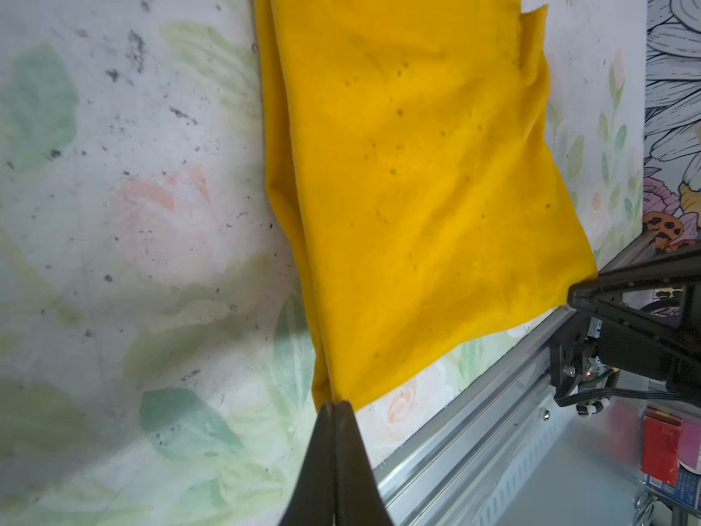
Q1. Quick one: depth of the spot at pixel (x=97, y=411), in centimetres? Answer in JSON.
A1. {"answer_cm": 10.2}

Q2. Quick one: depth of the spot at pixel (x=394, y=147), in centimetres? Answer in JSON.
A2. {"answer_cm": 14.4}

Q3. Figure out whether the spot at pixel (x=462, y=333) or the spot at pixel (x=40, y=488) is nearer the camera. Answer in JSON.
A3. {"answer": "spot at pixel (x=40, y=488)"}

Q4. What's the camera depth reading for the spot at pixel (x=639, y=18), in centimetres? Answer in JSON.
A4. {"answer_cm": 40.5}

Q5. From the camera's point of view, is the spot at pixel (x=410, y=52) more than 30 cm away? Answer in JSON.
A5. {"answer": false}

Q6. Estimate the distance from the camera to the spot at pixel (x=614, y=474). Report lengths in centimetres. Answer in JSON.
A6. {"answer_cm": 49.9}

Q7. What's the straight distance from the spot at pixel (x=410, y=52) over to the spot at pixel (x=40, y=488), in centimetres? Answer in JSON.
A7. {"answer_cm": 22.1}

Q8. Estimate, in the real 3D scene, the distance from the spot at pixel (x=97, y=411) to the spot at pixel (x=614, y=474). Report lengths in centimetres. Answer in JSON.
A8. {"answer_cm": 69.5}

